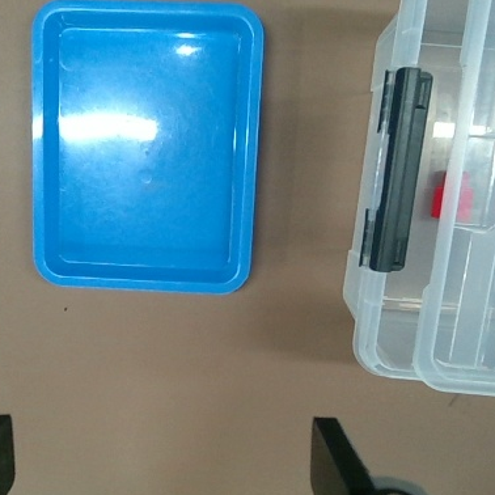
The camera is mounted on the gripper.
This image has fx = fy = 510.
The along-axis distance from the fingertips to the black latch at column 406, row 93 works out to 28.5 cm.
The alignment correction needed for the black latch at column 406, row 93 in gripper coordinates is 19.2 cm right and 17.7 cm up.
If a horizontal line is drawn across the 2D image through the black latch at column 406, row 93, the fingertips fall below it.
